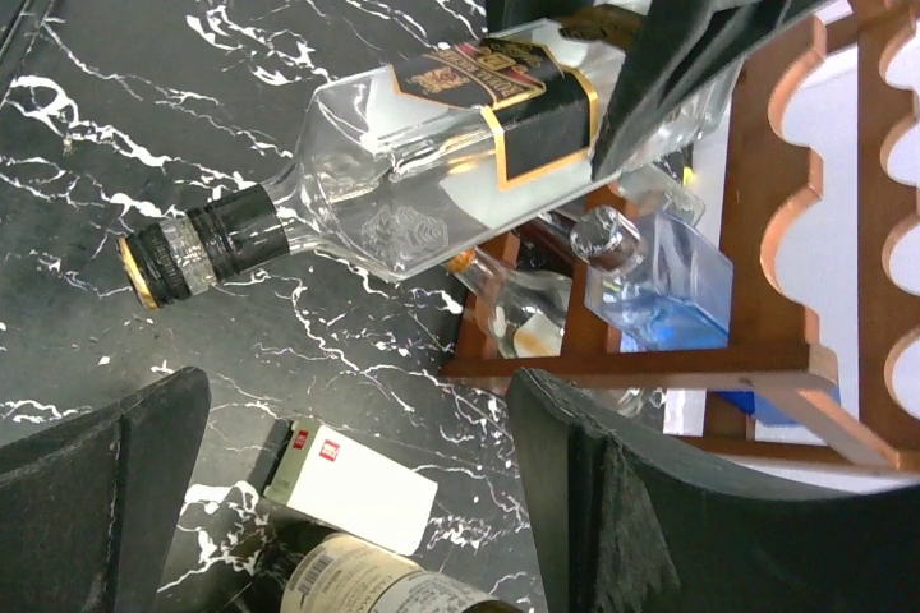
Query: Ranked by vertical place in the image, with rank 1 nearest the top edge, which of the labelled bottle at <395, 581> or the wine bottle at <433, 141> has the lower-numbered rank?
Result: the wine bottle
Query: If the rack at <748, 230> slid sideways at a constant speed, which way, left or right, would get it out of the photo sooner?
Result: right
Query: Flicking between left and right images of a stereo camera here, which would appear to jump less: the white card at <357, 485> or the wine bottle at <433, 141>?
Result: the white card
